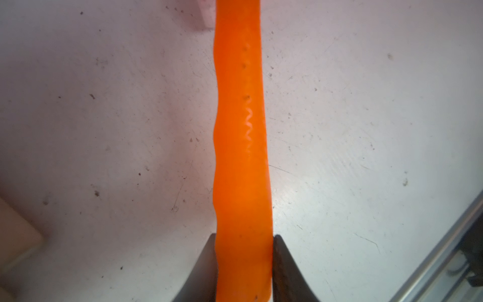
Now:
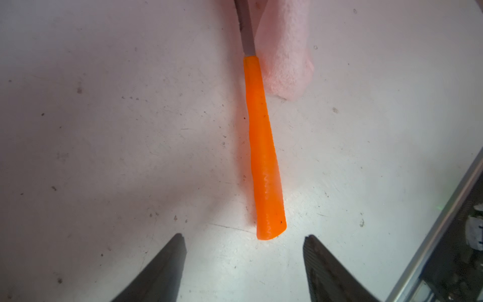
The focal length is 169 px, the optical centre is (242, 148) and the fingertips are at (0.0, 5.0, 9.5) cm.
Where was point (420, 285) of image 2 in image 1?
[457, 254]
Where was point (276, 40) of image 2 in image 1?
out of view
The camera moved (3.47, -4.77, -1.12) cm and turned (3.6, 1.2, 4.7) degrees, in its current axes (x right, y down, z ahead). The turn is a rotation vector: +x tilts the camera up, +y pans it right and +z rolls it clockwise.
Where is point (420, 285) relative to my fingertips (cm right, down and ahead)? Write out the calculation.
Match in image 1: (457, 254)
Lens distortion: small
Corrected for the turn = (457, 254) rotated by (-3.6, -1.2, -4.7) degrees = (464, 248)
Shift in x = 464 - 420 = 44 px
Pixels from centre = 464 - 242 = 222 px
Depth = (focal length * move right - pixels from centre * move ahead) / shift = (169 * 3.47 - 222 * (-1.12)) / 44 = (586.43 - (-248.64)) / 44 = 835.07 / 44 = 19.0 cm
Right of the camera: about 20.2 cm
Down from the camera: about 14.5 cm
Offset = (right, down, depth) - fingertips = (20.2, 14.5, 19.0) - (0.0, 5.0, 9.5) = (20.2, 9.5, 9.5) cm
Is that point where the fingertips would close? no
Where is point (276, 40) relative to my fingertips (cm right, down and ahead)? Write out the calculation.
Match in image 1: out of view, so can't triangulate
Estimated depth: about 13.3 cm
Right of the camera: about 2.7 cm
Down from the camera: about -8.0 cm
Offset = (right, down, depth) - fingertips = (2.7, -8.0, 13.3) - (0.0, 5.0, 9.5) = (2.7, -13.0, 3.8) cm
Is that point where the fingertips would close? no
